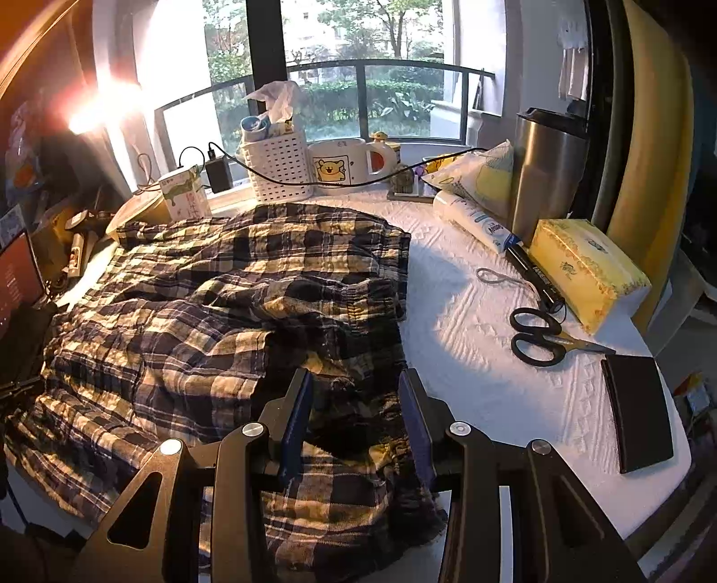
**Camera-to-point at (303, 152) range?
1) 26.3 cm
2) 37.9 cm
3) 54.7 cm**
2)

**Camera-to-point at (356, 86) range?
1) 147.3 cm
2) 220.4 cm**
1)

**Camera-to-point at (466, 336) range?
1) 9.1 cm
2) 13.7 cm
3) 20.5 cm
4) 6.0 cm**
3)

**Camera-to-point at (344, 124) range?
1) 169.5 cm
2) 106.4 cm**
1)

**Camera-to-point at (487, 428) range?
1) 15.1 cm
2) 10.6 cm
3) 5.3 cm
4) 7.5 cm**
1)

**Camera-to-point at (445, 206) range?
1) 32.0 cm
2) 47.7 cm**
1)

